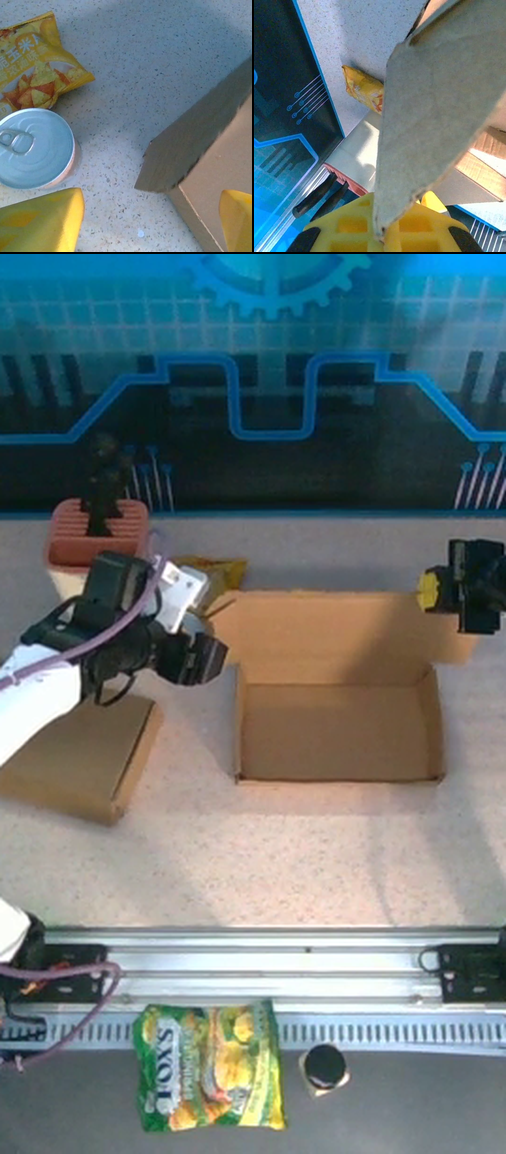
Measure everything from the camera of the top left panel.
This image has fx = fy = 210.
How would you describe where the yellow snack bag at (28, 68) is, relative to the fingers, on all three gripper axes (m)?
left 0.145, up 0.025, forward 0.172
Along the approach direction, how far is the tin can at (30, 148) past the fingertips (m)? Leave out the unit.
0.084
Looking at the image, is the tin can at (30, 148) situated on the gripper's left or right?
left
